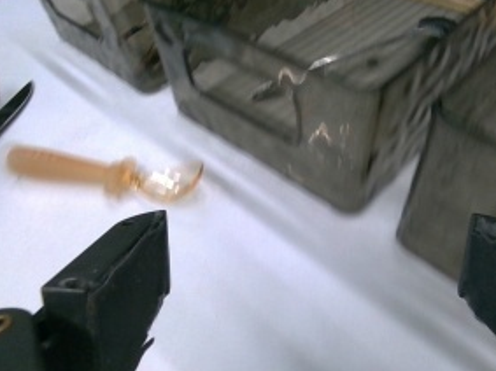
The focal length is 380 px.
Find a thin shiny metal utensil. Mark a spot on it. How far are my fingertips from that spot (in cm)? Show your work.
Where the fingertips would meet: at (306, 225), depth ≈ 11.2 cm
Thin shiny metal utensil: at (167, 184), depth ≈ 21.9 cm
Ahead = object depth - fingertip depth = 21.9 - 11.2 = 10.7 cm
Right of the fingertips ≈ -7.2 cm
Down from the fingertips ≈ -1.7 cm
Distance = sqrt(ahead^2 + right^2 + down^2) = sqrt(10.7^2 + (-7.2)^2 + (-1.7)^2) = 13.0 cm
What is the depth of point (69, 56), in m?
0.326
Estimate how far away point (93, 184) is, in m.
0.224
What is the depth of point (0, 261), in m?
0.194
